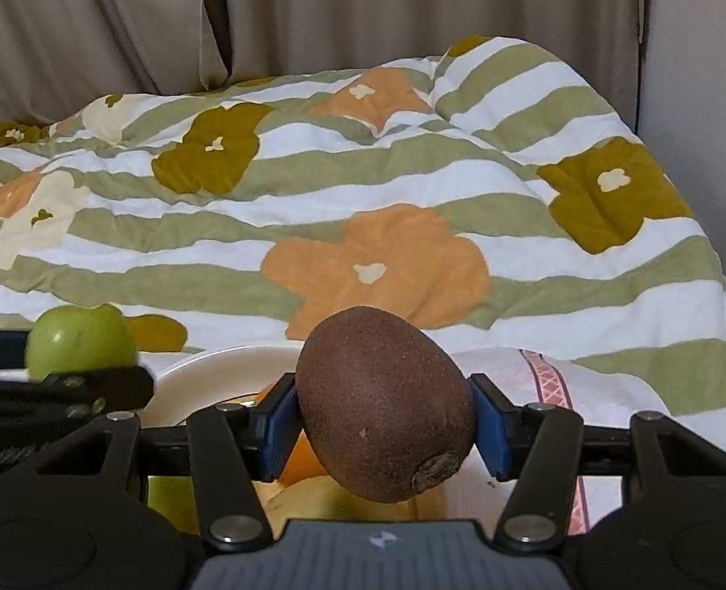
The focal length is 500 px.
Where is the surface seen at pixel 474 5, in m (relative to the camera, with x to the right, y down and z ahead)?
(0.264, -0.690, 1.032)

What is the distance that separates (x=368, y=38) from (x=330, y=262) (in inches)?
30.19

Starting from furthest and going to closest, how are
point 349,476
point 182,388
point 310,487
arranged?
1. point 182,388
2. point 310,487
3. point 349,476

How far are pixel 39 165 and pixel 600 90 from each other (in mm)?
1472

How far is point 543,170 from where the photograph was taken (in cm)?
71.3

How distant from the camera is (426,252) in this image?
1.997 feet

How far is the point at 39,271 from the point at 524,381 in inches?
31.77

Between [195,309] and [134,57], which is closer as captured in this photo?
[195,309]

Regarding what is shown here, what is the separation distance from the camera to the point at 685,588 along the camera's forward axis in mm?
41

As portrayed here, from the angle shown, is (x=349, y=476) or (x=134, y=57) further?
(x=134, y=57)

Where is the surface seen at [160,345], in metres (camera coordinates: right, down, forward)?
(-0.248, 0.063, 0.577)

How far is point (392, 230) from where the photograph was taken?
2.154 feet

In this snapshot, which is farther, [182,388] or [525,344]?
[525,344]

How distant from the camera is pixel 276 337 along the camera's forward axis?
570mm

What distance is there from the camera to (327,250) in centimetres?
65.5

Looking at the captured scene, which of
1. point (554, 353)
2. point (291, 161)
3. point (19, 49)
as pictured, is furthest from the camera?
point (19, 49)

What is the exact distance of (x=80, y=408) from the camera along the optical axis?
141mm

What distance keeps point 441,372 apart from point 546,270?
0.482m

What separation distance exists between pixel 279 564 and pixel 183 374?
237 mm

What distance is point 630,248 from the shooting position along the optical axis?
0.538m

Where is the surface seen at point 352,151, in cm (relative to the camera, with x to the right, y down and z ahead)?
(-1.7, -22.1, 74.7)

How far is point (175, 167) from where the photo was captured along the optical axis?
0.872 m

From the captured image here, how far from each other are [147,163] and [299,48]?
501 millimetres
